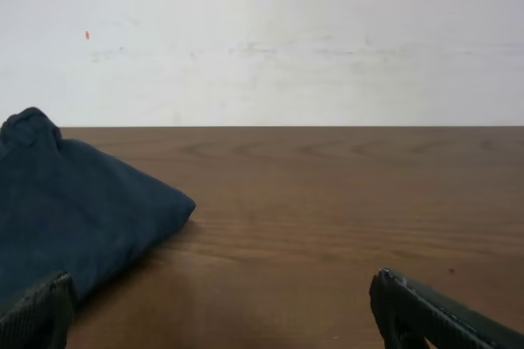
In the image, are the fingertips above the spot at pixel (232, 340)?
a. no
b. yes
b. yes
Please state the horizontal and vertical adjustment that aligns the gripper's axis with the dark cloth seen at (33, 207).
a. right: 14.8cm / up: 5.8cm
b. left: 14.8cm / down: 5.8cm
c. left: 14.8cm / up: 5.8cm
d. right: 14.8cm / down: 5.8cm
b. left: 14.8cm / down: 5.8cm
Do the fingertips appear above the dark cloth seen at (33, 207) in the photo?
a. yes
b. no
b. no
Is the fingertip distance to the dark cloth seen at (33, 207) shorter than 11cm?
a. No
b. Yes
a. No
